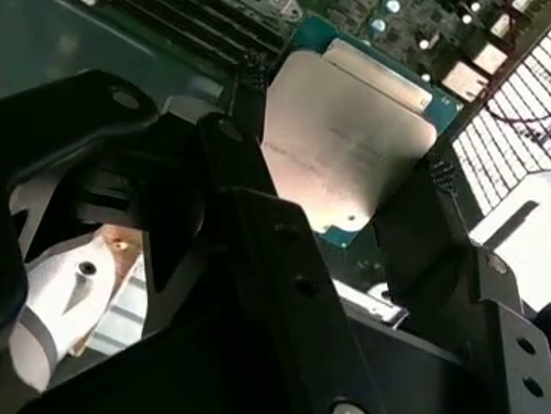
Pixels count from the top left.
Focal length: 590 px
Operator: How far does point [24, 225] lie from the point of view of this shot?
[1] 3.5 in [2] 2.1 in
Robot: [1]
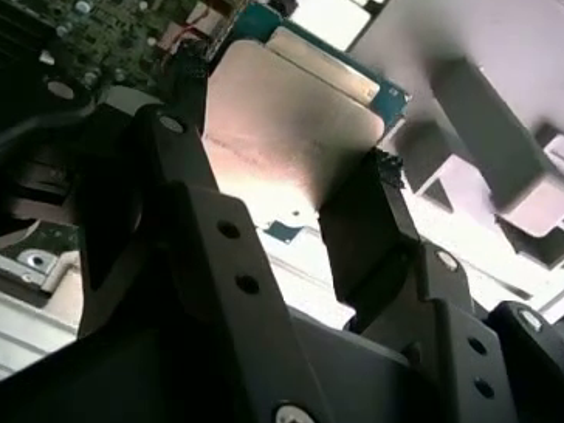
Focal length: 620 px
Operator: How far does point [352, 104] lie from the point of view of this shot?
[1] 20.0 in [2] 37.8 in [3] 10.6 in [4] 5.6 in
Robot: [4]
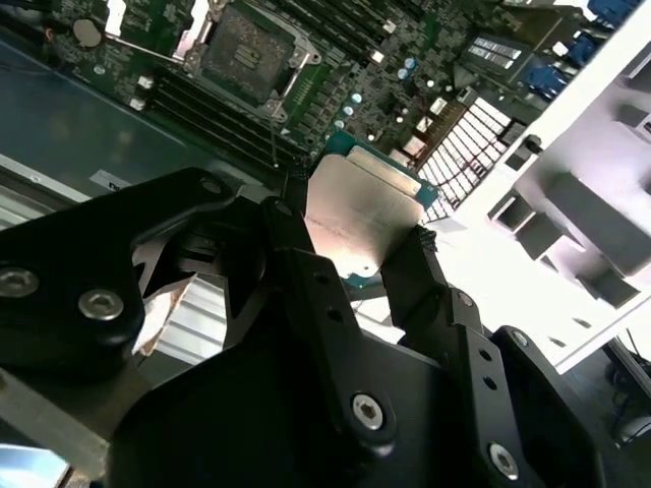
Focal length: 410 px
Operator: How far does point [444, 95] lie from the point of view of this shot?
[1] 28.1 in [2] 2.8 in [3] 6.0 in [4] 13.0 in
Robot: [4]
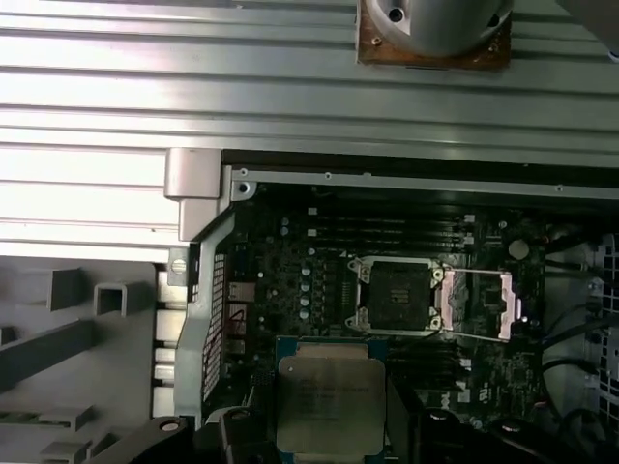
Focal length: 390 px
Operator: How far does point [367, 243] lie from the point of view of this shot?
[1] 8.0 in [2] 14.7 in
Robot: [2]
